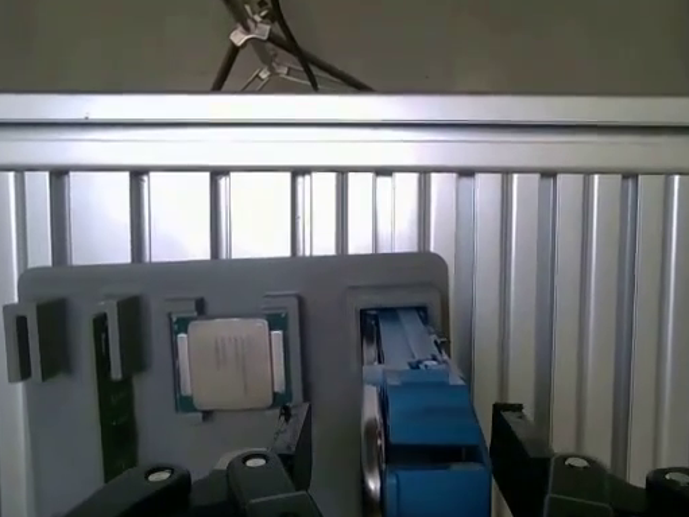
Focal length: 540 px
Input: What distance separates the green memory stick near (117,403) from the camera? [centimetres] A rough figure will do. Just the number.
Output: 24
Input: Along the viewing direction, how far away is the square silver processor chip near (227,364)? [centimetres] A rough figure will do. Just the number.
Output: 24
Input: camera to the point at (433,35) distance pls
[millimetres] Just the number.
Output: 1043
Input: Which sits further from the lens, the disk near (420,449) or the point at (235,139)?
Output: point at (235,139)
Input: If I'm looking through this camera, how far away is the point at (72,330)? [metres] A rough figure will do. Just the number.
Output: 0.25
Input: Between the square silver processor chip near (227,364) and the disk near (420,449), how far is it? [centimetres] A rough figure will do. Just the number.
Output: 15
